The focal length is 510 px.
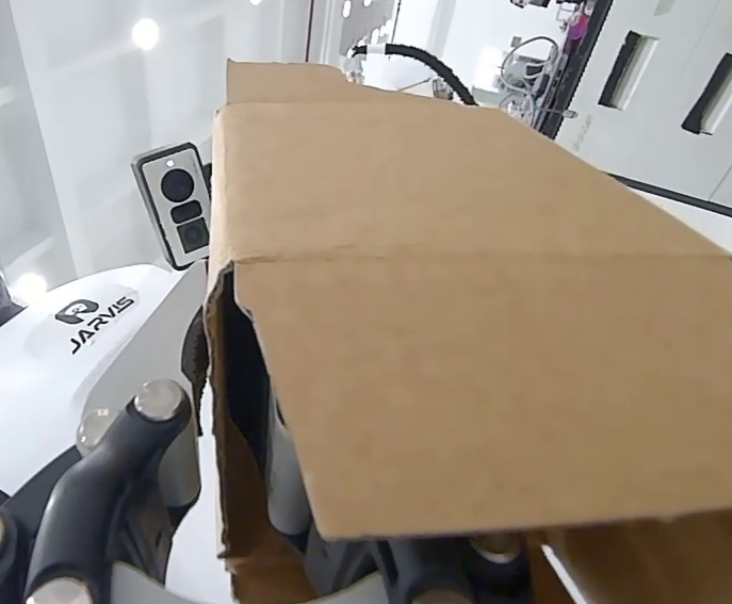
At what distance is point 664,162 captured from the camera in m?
0.92

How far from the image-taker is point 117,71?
3548 millimetres

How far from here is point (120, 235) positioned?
4.11m

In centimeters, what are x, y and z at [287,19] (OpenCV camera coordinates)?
(-92.2, -321.4, 561.3)

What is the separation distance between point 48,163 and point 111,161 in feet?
2.51

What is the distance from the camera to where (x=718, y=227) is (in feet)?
3.07

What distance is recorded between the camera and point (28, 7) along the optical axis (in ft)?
8.46

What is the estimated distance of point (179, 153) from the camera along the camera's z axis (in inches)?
9.72

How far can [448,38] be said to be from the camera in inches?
254.70

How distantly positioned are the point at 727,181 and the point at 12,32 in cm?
336.2

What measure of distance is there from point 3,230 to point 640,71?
3631mm

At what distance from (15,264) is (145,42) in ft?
6.61

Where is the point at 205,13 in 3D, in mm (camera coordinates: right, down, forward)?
(-1449, -2580, 4260)

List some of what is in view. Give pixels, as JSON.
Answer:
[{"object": "carton", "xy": [489, 358]}]

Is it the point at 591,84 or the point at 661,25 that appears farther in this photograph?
the point at 591,84

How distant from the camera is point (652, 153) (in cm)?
92.0
